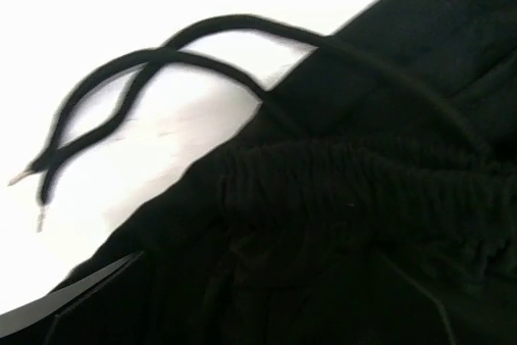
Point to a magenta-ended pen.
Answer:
I don't see any magenta-ended pen in this image.
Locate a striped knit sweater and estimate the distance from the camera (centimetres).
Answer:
No striped knit sweater in view, so I can't say.
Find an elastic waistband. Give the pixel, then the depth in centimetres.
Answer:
<352, 187>, 11.5 cm
